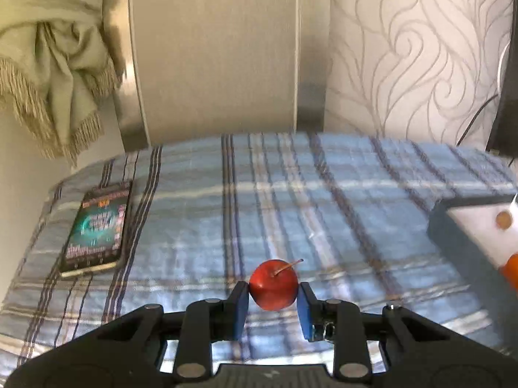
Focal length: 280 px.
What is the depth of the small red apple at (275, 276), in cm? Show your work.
True span ≈ 2.8 cm
Edges: (275, 259), (275, 310)
Span in the image = 310 − 259 = 51 px
Depth = focal length × true span ÷ span in the image = 280 × 2.8 ÷ 51 = 15.4 cm
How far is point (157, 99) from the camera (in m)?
0.432
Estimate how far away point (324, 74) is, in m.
0.427
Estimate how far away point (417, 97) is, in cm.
51.9
